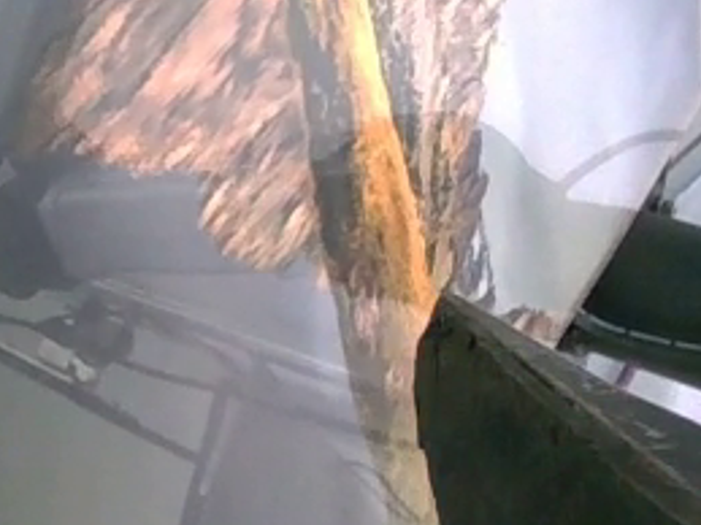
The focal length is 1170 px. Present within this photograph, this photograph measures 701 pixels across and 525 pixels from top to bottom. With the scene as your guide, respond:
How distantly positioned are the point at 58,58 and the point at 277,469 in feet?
0.484

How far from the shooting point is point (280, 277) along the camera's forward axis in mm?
278

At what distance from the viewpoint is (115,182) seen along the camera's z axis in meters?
0.215

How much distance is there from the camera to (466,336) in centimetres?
13.4

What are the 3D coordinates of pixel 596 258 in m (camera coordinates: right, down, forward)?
(0.093, -0.003, 0.485)

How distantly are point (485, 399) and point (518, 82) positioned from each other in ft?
0.852

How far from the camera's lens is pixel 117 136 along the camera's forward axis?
0.211 meters

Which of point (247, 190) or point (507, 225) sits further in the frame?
point (507, 225)

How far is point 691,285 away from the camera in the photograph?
473mm

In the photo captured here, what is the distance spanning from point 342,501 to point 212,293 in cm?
11.4

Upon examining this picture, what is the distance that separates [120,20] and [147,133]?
2.3cm

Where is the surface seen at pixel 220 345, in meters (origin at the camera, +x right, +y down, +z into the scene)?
(-0.030, 0.018, 0.265)

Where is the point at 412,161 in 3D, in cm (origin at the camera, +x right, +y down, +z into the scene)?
(1.5, -2.8, 32.1)

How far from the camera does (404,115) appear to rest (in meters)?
0.310

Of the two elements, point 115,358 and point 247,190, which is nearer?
point 115,358

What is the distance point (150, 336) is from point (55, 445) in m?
0.030

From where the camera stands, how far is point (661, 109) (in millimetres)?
519

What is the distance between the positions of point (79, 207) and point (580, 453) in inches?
5.03

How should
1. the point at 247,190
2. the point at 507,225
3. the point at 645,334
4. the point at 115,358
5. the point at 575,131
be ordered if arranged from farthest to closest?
1. the point at 645,334
2. the point at 575,131
3. the point at 507,225
4. the point at 247,190
5. the point at 115,358

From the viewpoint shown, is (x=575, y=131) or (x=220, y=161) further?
(x=575, y=131)

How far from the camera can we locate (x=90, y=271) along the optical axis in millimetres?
217

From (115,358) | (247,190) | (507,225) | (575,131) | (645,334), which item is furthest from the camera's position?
(645,334)

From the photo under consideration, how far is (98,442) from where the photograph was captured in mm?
237
